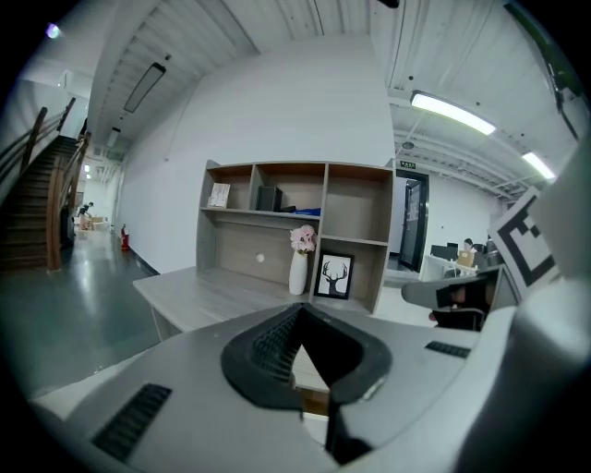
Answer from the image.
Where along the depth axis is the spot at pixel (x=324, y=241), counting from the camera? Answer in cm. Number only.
61.9
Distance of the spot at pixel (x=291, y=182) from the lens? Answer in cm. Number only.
65.4
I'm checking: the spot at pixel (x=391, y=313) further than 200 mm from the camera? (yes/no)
yes
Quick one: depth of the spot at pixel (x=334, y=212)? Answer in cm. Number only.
60.1
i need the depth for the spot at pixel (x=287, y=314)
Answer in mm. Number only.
88
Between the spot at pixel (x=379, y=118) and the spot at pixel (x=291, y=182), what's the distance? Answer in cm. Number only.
57.8
